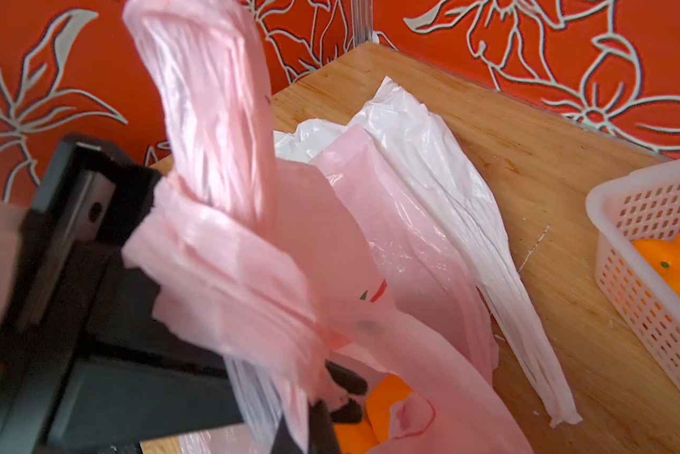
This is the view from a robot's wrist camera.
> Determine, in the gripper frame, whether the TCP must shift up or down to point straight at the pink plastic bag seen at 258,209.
up
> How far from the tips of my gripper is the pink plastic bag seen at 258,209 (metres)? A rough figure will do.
0.05
